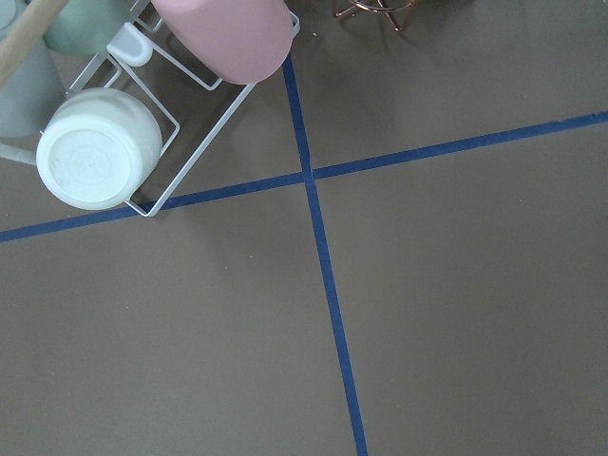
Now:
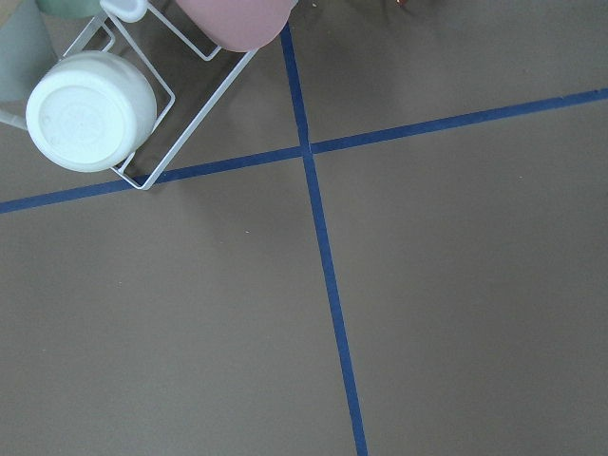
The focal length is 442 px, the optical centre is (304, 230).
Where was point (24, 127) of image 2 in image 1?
[31, 163]
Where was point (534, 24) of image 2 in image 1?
[531, 49]
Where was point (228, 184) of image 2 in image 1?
[232, 210]
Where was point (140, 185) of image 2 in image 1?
[146, 212]
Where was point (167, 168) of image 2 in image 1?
[172, 195]
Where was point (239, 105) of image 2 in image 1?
[242, 133]
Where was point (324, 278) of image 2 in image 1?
[327, 302]
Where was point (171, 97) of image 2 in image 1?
[176, 126]
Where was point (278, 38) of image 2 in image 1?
[280, 69]
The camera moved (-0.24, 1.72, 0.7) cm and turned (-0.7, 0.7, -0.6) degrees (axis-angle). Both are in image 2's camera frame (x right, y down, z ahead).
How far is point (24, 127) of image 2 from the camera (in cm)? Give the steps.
Match in image 1: (31, 163)
Lens distortion: small
With the camera's turn undone = (31, 163) rotated by (0.7, -0.7, 0.6) degrees = (24, 154)
Disparity in y = 154 - 127 = 27 px
Pixels from centre = 154 - 230 = -76 px
Depth = (focal length · move down - pixels from centre · move ahead) / disparity = (442 · 1.72 - (-76) · 0.7) / 27 = (760.24 - (-53.2)) / 27 = 813.44 / 27 = 30.1 cm
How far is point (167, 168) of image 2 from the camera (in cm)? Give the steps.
Match in image 1: (172, 195)
Lens distortion: small
With the camera's turn undone = (172, 195) rotated by (0.7, -0.7, 0.6) degrees = (166, 188)
Disparity in y = 188 - 168 = 20 px
Pixels from centre = 188 - 230 = -42 px
Depth = (focal length · move down - pixels from centre · move ahead) / disparity = (442 · 1.72 - (-42) · 0.7) / 20 = (760.24 - (-29.4)) / 20 = 789.64 / 20 = 39.5 cm
